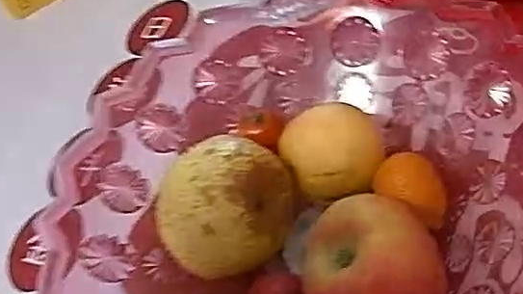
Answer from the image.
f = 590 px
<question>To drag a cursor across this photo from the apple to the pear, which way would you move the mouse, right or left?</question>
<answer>left</answer>
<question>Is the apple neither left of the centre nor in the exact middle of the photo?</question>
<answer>yes</answer>
